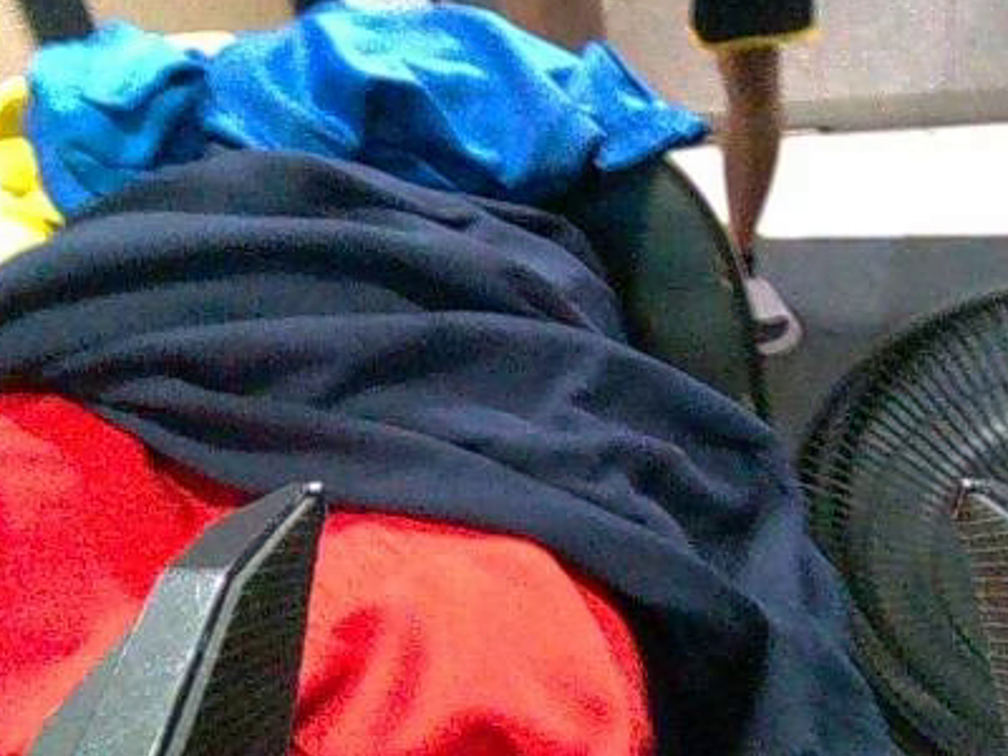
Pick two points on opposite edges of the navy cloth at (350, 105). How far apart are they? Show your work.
Real span ≈ 30.7 cm
Edge pixels: (25, 116), (655, 96)
Span in pixels = √((655 − 25)² + (116 − 96)²) = 630 px
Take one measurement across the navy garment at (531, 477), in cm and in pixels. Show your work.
Real span ≈ 31.8 cm
Edge pixels: (55, 237), (845, 635)
Span in pixels = √((845 − 55)² + (635 − 237)²) = 885 px
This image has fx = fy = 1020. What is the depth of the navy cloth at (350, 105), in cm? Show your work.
Depth = focal length × real span / span in pixels = 1020 × 30.7 / 630 = 49.7 cm
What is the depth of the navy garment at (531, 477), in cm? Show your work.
Depth = focal length × real span / span in pixels = 1020 × 31.8 / 885 = 36.7 cm
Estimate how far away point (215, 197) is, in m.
0.396
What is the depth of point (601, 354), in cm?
35.9
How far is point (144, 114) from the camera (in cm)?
43.9
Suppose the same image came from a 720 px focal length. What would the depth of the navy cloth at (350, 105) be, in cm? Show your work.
Depth = focal length × real span / span in pixels = 720 × 30.7 / 630 = 35.1 cm
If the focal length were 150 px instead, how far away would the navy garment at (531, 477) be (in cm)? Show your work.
Depth = focal length × real span / span in pixels = 150 × 31.8 / 885 = 5.4 cm
